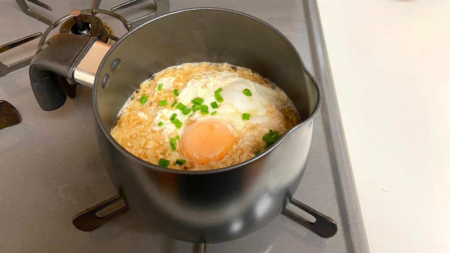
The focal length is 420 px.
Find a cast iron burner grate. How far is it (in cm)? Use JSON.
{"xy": [95, 220], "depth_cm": 36.2}
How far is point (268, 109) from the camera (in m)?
0.384
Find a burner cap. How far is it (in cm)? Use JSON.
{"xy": [85, 26], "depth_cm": 47.0}
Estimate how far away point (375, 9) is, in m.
0.559
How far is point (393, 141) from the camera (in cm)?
44.0
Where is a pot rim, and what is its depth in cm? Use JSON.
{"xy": [207, 171], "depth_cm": 25.8}
